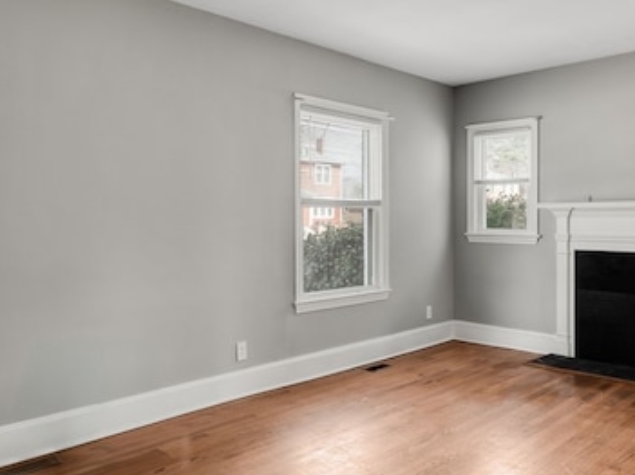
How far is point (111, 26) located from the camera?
3.48 metres

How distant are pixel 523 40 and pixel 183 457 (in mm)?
3826

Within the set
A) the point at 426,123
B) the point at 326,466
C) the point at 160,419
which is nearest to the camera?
the point at 326,466

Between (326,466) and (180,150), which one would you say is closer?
(326,466)

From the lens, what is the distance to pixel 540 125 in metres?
5.48

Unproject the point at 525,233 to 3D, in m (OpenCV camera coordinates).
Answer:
(1.98, -0.04, 5.59)

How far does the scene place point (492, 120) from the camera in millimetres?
5838

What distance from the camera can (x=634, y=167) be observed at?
16.2ft

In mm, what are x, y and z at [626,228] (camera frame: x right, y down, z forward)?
(2581, -82, 4891)

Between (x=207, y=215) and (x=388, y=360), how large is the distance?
7.38 ft

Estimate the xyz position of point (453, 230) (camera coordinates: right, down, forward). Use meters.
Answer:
(1.42, -0.08, 6.17)

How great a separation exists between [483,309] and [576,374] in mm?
1298

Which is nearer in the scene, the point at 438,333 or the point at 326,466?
the point at 326,466

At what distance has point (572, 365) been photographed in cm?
499

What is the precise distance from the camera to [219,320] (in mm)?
4095

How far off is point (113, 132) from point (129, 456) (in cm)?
183

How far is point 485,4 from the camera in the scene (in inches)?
149

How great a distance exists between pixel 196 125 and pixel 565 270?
348 cm

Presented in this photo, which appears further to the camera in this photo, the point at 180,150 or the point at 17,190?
the point at 180,150

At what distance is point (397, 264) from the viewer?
551 cm

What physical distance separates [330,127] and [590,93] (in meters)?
2.35

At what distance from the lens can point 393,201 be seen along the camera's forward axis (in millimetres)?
5469

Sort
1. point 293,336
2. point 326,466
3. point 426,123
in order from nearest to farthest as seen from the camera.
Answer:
point 326,466 < point 293,336 < point 426,123
